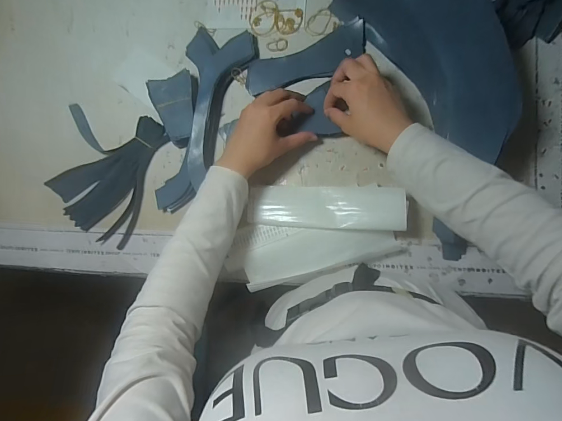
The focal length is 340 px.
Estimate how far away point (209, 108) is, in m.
0.472
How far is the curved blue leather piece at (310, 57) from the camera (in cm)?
47.9
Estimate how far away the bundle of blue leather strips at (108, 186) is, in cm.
51.1
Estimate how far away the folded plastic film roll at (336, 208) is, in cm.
44.5
